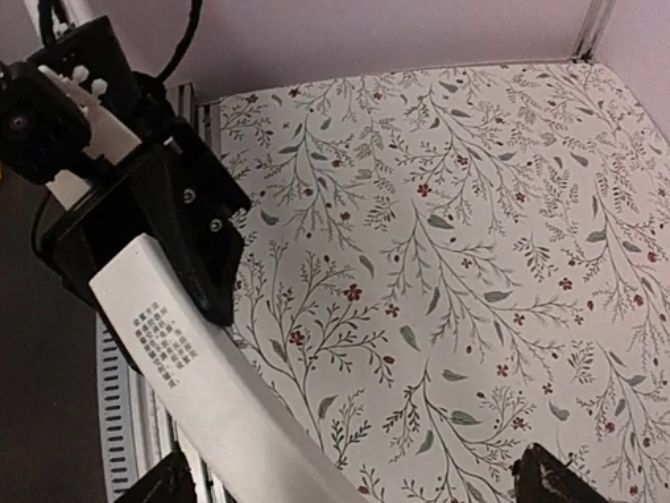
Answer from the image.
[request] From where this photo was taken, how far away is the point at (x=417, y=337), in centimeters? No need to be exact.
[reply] 46
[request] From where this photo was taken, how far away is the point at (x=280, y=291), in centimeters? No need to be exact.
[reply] 49
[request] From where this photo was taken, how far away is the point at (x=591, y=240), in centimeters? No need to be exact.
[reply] 50
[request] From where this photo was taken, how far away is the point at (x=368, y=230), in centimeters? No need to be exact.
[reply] 52
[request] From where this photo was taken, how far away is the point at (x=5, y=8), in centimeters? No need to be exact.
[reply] 43
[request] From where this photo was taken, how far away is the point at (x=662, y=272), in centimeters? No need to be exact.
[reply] 47
